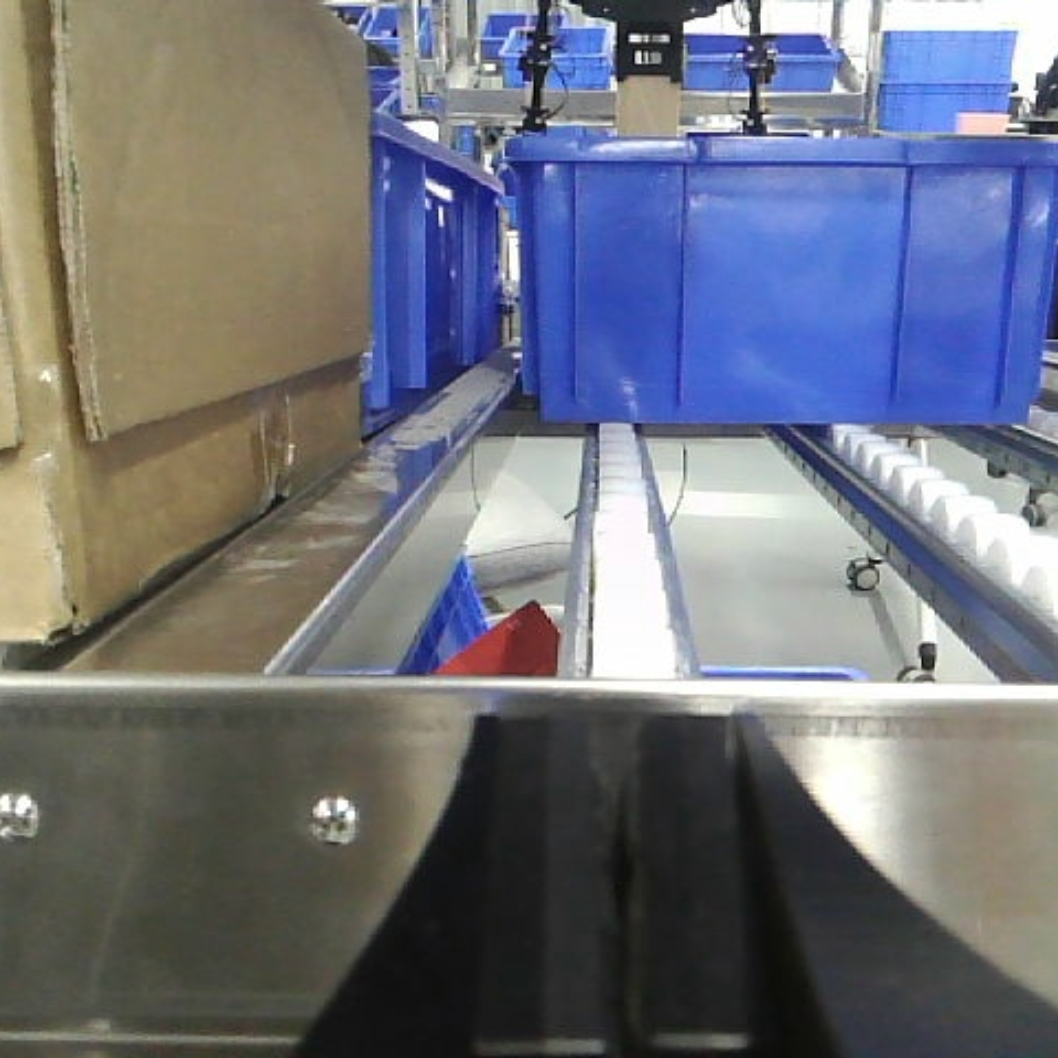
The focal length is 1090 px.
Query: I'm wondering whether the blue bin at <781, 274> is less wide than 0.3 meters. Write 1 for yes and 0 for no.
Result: 1
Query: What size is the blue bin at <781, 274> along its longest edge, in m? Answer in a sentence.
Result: A ruler laid along the blue bin at <781, 274> would read about 0.321 meters.
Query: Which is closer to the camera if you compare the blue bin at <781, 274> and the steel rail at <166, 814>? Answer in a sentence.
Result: Depth-wise, of the blue bin at <781, 274> and the steel rail at <166, 814>, the nearer is the steel rail.
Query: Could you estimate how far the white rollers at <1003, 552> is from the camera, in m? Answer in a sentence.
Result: The white rollers at <1003, 552> are at a depth of 0.423 meters.
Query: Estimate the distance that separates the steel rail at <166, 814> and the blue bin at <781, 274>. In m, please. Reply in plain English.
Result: Straight-line distance, the steel rail at <166, 814> to the blue bin at <781, 274>: 0.534 meters.
